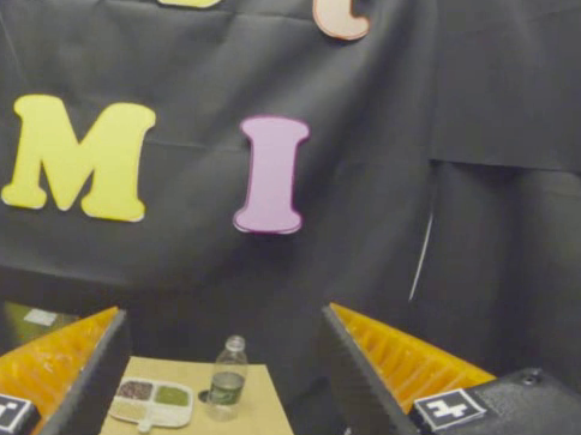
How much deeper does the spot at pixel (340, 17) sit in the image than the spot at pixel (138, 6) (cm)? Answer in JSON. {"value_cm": 13.4}
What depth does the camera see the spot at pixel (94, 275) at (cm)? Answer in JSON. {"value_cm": 80.1}
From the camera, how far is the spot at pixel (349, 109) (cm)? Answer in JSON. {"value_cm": 89.2}
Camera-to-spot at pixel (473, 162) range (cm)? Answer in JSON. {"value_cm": 82.7}
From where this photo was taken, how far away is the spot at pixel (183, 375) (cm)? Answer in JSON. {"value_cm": 79.0}
